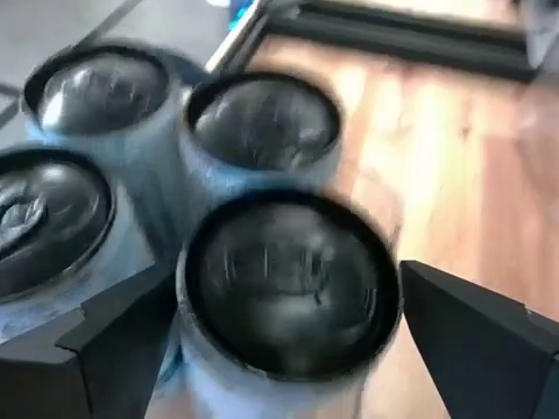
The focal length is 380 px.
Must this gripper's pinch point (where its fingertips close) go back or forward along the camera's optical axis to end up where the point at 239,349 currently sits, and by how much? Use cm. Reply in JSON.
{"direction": "back", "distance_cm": 2.6}

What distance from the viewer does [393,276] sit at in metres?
0.096

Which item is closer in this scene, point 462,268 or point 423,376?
point 423,376

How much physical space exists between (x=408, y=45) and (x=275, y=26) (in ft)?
0.493

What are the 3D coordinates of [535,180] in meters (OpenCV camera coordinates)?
(0.215, -0.024, 0.327)

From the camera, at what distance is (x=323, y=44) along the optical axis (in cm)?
43.8

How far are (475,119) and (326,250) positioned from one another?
13.39 inches

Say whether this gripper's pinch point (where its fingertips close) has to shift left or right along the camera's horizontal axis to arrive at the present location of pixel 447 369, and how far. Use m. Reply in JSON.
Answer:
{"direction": "right", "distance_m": 0.034}

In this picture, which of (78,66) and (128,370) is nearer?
(128,370)

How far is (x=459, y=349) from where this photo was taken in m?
0.082

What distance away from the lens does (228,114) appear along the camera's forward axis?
128mm

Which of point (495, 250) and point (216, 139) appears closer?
point (216, 139)

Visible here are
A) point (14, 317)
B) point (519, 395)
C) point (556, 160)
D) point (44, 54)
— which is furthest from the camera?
point (44, 54)

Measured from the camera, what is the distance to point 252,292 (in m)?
0.090

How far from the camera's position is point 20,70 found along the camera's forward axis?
183.9cm

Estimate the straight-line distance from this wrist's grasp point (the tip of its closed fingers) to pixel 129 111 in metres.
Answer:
0.080

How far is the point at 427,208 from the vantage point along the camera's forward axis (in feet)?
1.005

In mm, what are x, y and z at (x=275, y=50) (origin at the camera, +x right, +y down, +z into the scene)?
(-5, -180, 428)

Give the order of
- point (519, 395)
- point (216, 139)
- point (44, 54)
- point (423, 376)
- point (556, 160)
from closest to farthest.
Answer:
point (519, 395), point (216, 139), point (423, 376), point (556, 160), point (44, 54)

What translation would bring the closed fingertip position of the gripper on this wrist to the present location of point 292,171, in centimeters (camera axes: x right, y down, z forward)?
(0.0, -3.1, 0.6)

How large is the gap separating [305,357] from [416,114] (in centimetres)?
33.8

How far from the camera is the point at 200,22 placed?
211.1 centimetres

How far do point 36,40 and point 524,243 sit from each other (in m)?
2.467

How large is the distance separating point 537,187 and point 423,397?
208 mm

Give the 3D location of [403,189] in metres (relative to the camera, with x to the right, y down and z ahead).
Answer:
(0.102, -0.017, 0.317)

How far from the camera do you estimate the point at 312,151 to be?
0.121 meters

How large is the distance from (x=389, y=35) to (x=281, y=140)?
0.369m
